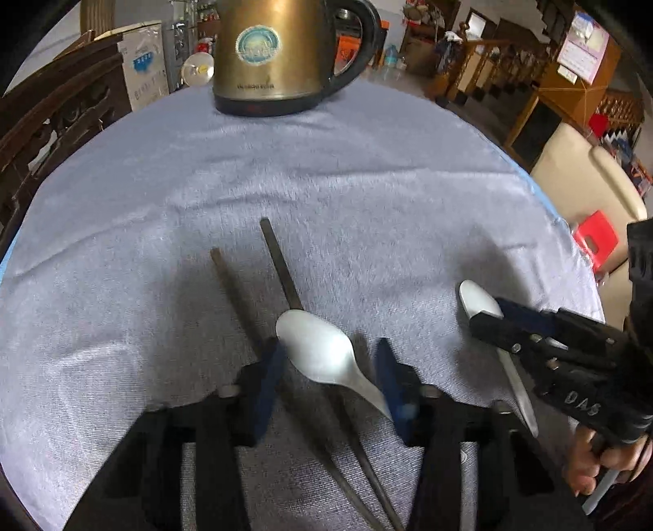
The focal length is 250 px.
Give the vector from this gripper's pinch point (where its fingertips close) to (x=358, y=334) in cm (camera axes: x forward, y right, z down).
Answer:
(1.0, 1.9, -0.4)

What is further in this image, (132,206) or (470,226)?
(470,226)

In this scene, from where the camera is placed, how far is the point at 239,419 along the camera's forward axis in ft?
0.224

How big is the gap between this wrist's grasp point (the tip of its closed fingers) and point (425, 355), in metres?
0.062

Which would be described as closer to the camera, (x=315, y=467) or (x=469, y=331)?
(x=315, y=467)

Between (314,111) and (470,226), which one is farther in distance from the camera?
(314,111)

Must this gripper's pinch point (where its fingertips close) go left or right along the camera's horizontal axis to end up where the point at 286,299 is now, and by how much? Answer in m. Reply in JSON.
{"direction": "left", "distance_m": 0.023}

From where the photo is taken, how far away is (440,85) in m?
2.004

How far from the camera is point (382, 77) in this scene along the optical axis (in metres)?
2.369

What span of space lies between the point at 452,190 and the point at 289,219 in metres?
0.175

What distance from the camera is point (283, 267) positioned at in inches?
6.08

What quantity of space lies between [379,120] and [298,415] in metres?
0.344

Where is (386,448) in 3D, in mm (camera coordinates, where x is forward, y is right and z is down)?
(111, 33, 90)

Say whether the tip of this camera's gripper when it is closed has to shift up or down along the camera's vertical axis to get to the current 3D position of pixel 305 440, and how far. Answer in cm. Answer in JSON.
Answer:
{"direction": "down", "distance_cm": 4.6}

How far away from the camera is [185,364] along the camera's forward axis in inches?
4.60

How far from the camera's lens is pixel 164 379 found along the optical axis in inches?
4.33

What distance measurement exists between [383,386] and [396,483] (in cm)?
6.8

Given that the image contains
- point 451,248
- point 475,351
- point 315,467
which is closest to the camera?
point 315,467

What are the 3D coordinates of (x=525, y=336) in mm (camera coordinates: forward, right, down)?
(89, 95, 26)

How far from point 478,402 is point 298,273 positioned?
0.146 meters

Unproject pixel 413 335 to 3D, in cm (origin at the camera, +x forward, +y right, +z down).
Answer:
(14.5, 5.4, 3.4)

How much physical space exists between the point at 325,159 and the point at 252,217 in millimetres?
98

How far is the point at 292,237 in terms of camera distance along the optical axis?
167 millimetres

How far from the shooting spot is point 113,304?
0.122m

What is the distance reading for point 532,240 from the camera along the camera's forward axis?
0.220 m

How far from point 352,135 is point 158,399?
298mm

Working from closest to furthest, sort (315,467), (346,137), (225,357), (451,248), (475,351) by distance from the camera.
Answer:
1. (315,467)
2. (225,357)
3. (475,351)
4. (451,248)
5. (346,137)
